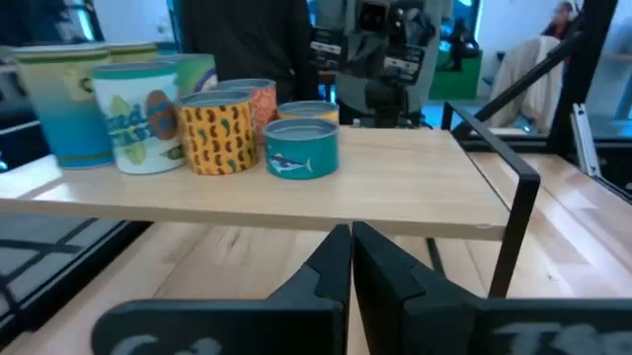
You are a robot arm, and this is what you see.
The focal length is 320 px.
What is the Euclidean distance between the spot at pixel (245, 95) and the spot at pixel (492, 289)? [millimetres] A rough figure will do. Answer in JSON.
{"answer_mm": 249}
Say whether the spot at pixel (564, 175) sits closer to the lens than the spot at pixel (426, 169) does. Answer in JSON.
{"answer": false}
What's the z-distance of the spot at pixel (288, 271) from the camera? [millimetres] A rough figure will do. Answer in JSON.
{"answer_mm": 382}
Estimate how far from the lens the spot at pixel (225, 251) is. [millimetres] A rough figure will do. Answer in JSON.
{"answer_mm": 413}
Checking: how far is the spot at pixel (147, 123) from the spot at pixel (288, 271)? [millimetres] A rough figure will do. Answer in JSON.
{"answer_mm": 225}
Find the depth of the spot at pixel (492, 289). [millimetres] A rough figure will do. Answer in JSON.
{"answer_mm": 211}
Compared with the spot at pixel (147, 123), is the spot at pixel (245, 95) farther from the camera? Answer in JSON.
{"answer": true}
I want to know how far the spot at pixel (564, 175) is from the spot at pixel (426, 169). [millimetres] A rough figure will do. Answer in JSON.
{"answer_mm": 474}
